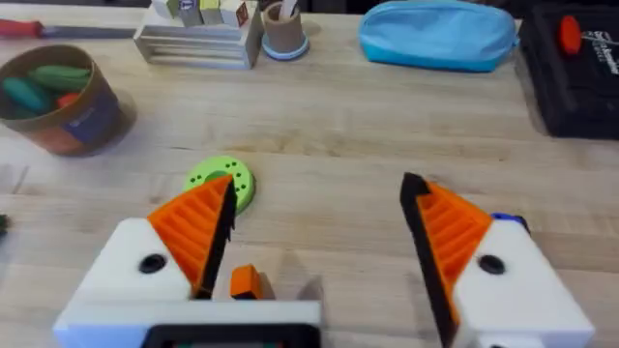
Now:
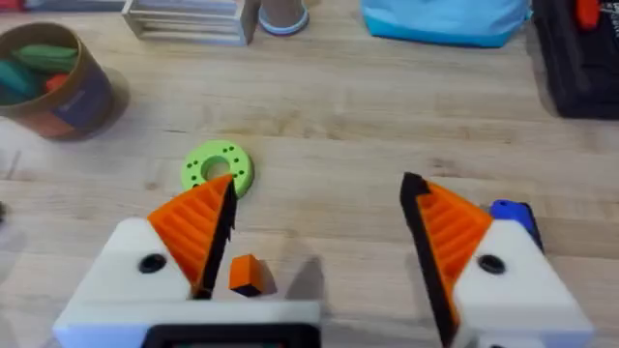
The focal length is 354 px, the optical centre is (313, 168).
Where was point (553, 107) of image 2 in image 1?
[543, 127]
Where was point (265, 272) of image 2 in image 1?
[265, 284]
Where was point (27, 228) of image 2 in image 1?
[30, 241]
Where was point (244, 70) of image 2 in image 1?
[247, 91]
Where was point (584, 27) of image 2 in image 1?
[568, 53]
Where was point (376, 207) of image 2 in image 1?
[375, 221]
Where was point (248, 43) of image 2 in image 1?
[251, 67]
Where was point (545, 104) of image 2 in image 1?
[536, 124]
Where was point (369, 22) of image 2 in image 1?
[367, 48]
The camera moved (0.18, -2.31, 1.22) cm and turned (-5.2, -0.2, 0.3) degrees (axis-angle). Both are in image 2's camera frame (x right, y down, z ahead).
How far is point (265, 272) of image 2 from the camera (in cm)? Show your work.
Same point in image 1: (265, 284)
Lens distortion: small
Without the rotation = (265, 284) rotated by (5.2, 0.2, -0.3) degrees = (268, 250)
Disparity in y = 250 - 272 = -22 px
Pixels from centre = 250 - 168 = 82 px
Depth = (focal length × move down - pixels from centre × move ahead) / disparity = (354 × (-2.31) - 82 × 1.22) / (-22) = (-817.74 - 100.04) / (-22) = -917.78 / (-22) = 41.7 cm
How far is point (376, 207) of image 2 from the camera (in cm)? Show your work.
Same point in image 1: (375, 221)
Lens distortion: small
Without the rotation = (375, 221) rotated by (5.2, 0.2, -0.3) degrees = (376, 188)
Disparity in y = 188 - 207 = -19 px
Pixels from centre = 188 - 168 = 20 px
Depth = (focal length × move down - pixels from centre × move ahead) / disparity = (354 × (-2.31) - 20 × 1.22) / (-19) = (-817.74 - 24.4) / (-19) = -842.14 / (-19) = 44.3 cm
